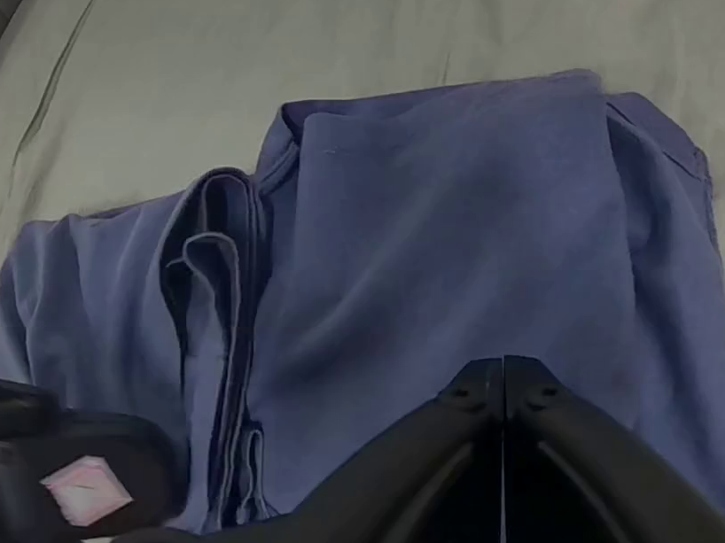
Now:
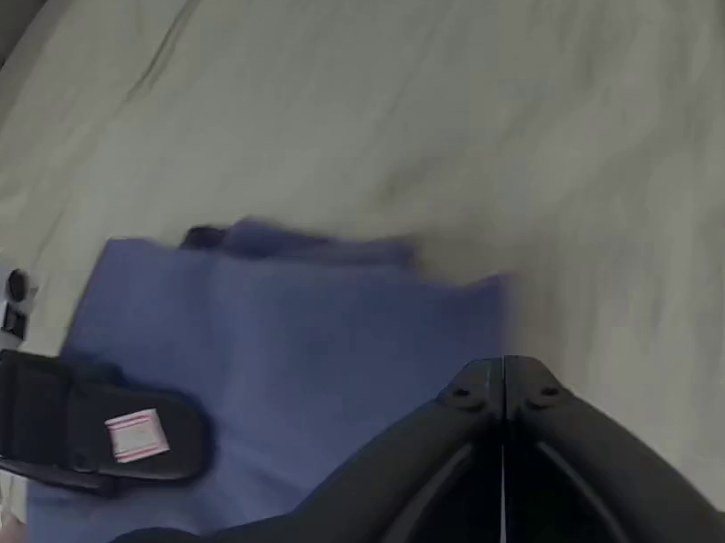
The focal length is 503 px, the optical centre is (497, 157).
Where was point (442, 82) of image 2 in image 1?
[189, 65]
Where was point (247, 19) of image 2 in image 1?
[95, 56]
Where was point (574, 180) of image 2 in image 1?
[247, 110]
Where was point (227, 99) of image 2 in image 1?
[79, 119]
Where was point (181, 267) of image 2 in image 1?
[46, 242]
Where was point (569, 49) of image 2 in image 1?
[265, 13]
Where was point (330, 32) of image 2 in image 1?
[137, 50]
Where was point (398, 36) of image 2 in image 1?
[172, 40]
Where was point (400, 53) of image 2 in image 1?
[170, 52]
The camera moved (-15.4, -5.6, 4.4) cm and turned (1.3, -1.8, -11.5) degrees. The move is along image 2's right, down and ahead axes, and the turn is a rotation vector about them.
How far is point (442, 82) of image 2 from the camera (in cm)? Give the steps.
In image 1: (189, 65)
Lens distortion: too large to triangulate
Depth by eye ≈ 26.0 cm
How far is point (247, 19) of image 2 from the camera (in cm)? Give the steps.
In image 1: (95, 56)
Lens distortion: too large to triangulate
Depth by eye ≈ 34.1 cm
